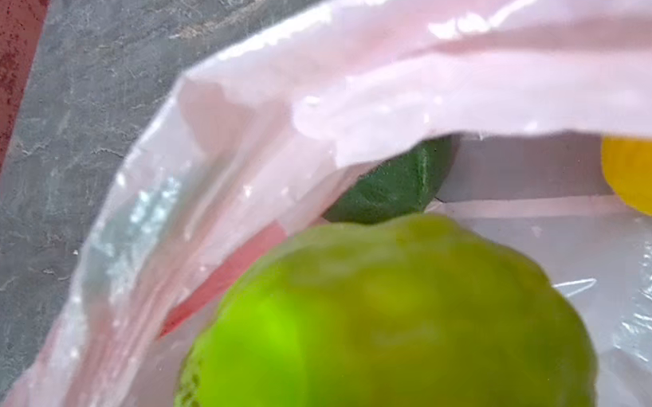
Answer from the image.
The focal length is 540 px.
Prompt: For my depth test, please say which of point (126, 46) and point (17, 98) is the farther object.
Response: point (17, 98)

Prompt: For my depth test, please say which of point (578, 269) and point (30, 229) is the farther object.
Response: point (30, 229)

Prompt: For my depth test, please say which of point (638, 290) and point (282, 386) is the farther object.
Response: point (638, 290)

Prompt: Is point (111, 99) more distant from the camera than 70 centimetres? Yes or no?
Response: No

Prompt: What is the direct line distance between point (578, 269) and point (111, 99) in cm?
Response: 41.8

